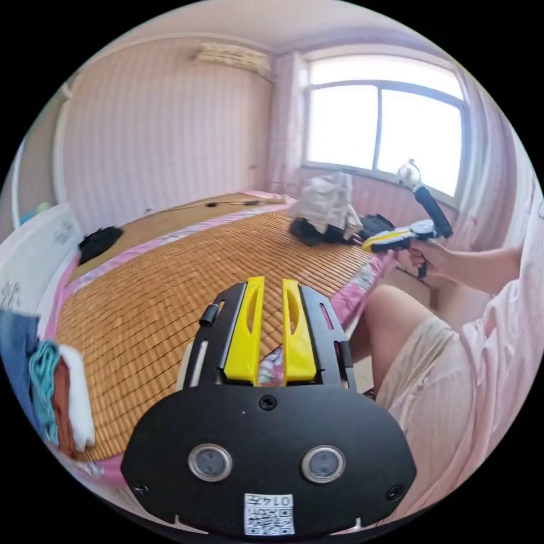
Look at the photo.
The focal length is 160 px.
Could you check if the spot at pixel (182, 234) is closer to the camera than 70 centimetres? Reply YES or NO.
NO
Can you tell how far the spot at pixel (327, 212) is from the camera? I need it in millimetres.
762
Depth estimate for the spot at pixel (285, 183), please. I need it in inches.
85.0
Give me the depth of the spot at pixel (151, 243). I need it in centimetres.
84.0
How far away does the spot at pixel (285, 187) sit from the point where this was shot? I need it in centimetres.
219.0
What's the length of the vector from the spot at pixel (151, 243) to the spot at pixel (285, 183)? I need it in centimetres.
202.0
